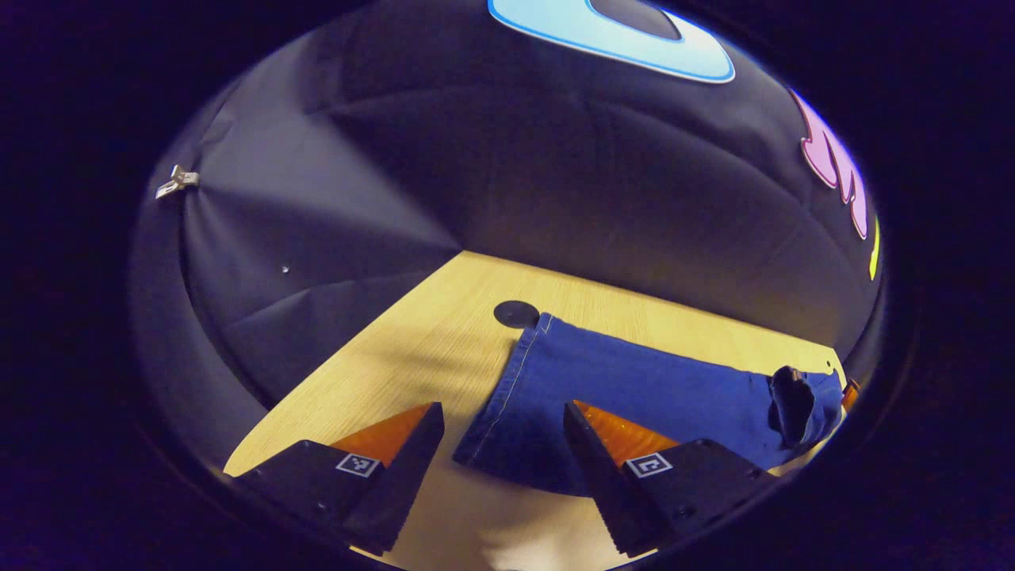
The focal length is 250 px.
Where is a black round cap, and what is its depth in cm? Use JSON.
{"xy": [515, 312], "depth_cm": 29.3}
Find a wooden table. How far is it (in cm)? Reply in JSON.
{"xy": [411, 341], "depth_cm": 23.8}
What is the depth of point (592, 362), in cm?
22.7
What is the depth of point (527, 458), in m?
0.14
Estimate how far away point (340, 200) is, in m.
0.30
